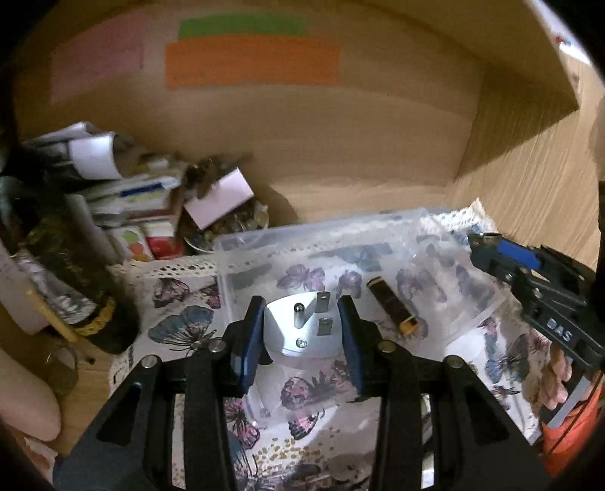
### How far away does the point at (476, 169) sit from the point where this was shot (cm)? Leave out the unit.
35.2

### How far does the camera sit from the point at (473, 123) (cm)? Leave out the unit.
32.4

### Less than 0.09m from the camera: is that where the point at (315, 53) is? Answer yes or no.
No

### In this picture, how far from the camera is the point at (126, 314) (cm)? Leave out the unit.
18.2

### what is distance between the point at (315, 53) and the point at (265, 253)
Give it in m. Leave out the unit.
0.253

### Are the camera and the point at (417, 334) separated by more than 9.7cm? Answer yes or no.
Yes

